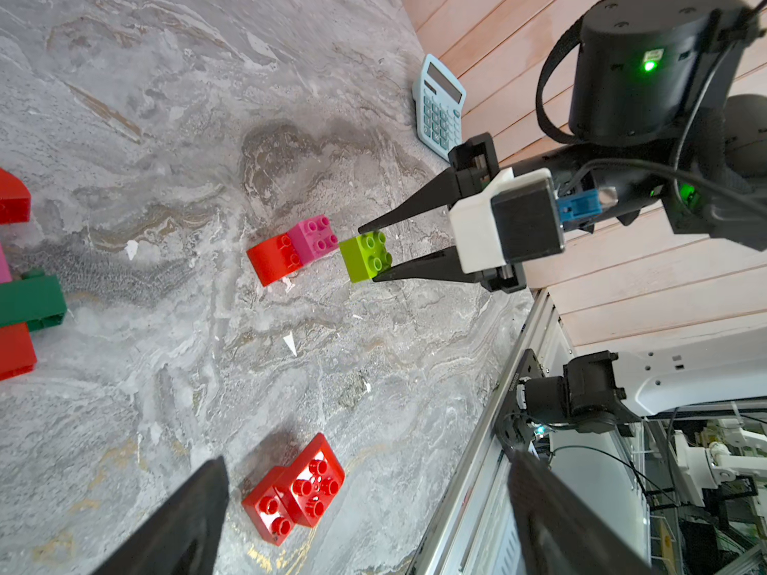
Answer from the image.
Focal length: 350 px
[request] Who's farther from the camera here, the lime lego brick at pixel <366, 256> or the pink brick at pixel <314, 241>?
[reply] pink brick
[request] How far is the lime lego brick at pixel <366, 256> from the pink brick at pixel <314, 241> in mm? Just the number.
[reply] 60
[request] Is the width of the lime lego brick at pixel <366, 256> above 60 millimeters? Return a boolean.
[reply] false
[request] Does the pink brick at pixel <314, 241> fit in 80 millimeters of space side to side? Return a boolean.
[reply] true
